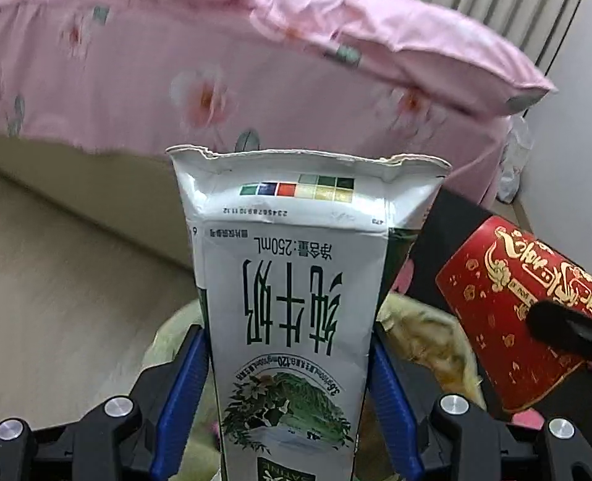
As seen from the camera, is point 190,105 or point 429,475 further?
point 190,105

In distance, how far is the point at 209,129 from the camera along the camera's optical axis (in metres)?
0.60

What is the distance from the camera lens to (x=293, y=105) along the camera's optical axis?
545 mm

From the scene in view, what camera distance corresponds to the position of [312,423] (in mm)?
114

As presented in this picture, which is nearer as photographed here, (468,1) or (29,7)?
(29,7)

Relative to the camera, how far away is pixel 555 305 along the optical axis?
0.14 m

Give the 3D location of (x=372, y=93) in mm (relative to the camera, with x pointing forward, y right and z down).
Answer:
(504, 109, -208)

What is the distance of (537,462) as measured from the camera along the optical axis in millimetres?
60

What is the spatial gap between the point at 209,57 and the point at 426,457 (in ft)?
1.93

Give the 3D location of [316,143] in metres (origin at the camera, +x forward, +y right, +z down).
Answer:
(0.573, 0.031, -0.149)

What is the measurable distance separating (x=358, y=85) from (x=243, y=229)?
467 mm

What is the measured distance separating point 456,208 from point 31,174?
959mm

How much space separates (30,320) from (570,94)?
2.34 m

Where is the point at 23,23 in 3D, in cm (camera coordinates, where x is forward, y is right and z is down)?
(54.1, -56.1, -45.6)

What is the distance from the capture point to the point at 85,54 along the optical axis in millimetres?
564

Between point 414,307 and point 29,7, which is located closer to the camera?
point 414,307

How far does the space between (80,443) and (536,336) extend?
171 mm

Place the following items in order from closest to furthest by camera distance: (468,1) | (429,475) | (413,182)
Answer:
(429,475) → (413,182) → (468,1)

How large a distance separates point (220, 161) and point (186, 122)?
0.55m

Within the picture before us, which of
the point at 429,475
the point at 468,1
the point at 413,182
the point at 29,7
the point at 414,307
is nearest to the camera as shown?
the point at 429,475

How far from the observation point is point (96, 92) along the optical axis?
609mm

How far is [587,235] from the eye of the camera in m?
1.12

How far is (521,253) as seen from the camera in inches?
6.18
